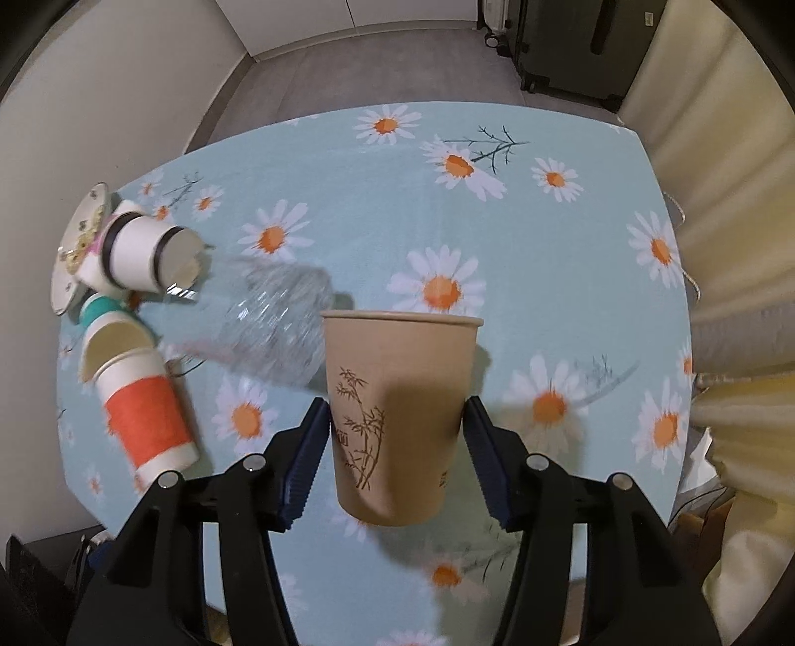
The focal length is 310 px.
[request] Can I get the width of the brown paper cup at 398,403? Answer in a sentence.
[reply] I'd estimate 48 millimetres.
[request] How far back from the lens is the brown paper cup at 398,403? Tell me briefly.
[reply] Close to 101 millimetres.
